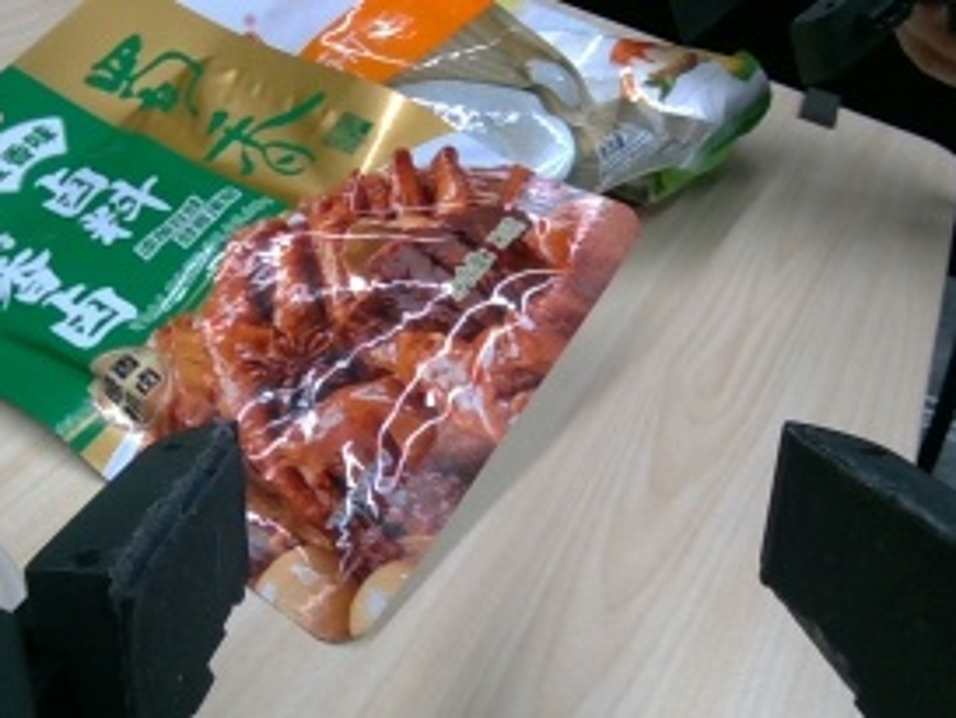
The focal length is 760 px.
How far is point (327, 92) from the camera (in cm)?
26.0
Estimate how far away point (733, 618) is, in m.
0.20
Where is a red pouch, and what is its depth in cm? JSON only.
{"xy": [383, 351], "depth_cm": 21.0}
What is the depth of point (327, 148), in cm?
25.2
